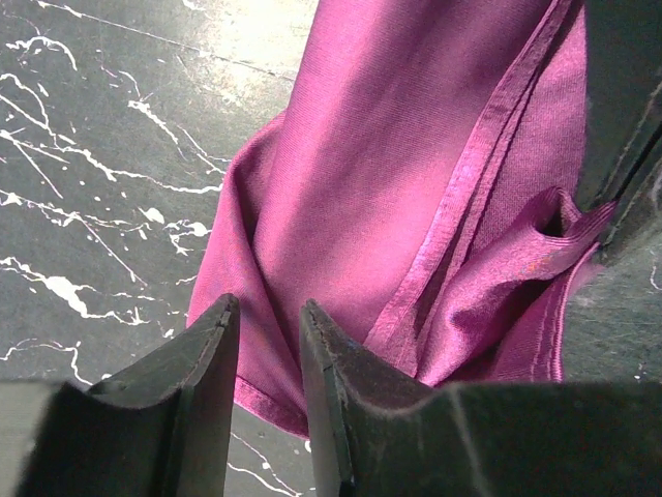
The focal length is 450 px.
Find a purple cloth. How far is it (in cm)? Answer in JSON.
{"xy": [399, 216], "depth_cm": 15.2}
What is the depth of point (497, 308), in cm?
12.5
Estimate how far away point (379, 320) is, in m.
0.155
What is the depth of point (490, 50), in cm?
13.0
